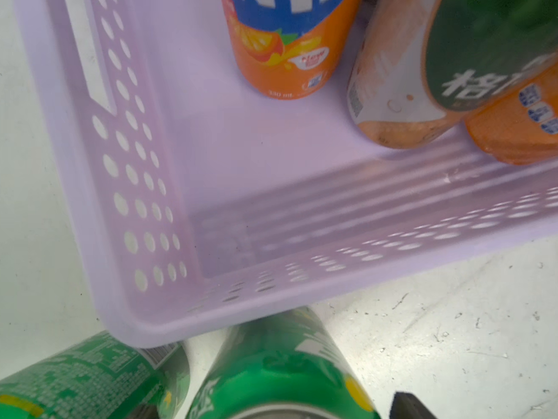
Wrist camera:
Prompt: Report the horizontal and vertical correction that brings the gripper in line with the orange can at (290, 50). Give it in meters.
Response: right 0.015 m, up 0.105 m

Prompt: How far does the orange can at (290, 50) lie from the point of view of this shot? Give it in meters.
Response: about 0.122 m

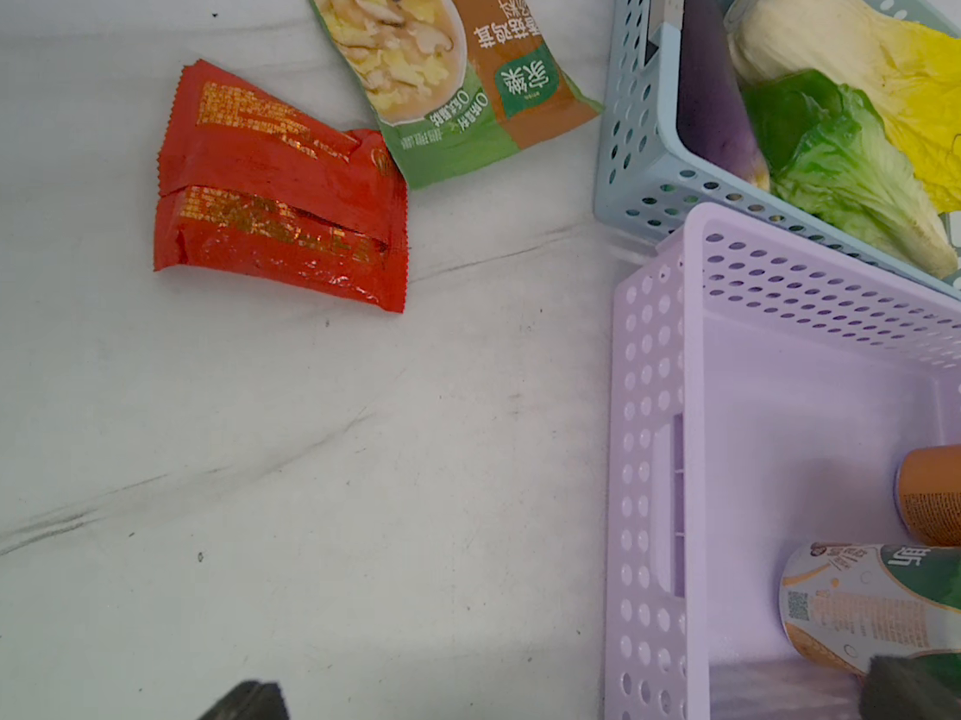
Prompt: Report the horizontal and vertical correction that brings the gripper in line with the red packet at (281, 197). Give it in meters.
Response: left 0.102 m, up 0.040 m

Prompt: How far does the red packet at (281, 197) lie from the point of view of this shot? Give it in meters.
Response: about 0.235 m

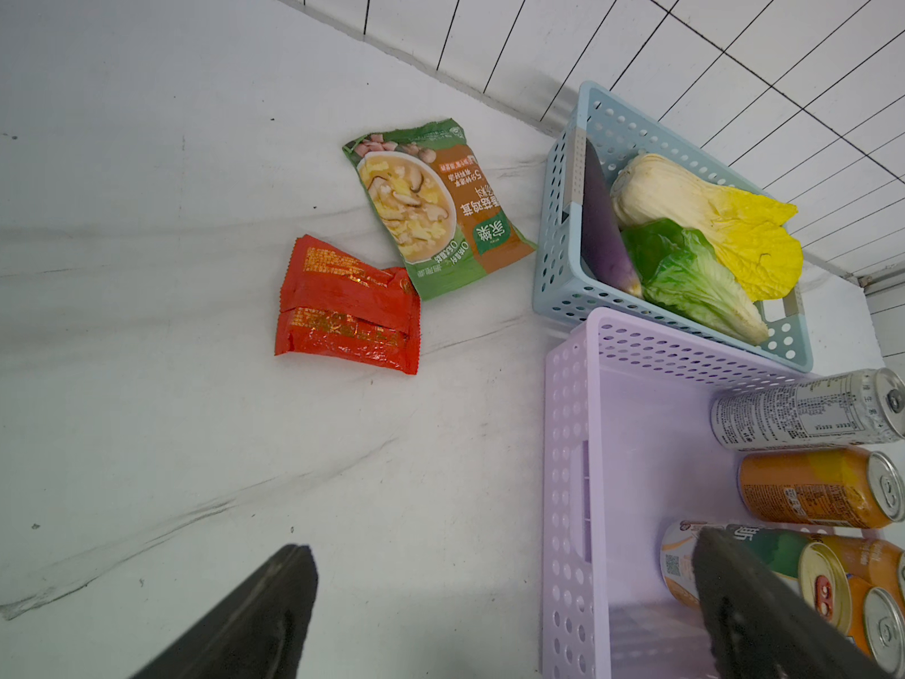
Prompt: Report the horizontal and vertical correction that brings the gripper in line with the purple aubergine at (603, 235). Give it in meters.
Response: right 0.114 m, up 0.011 m

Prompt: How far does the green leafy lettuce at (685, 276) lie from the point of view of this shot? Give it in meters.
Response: about 0.330 m

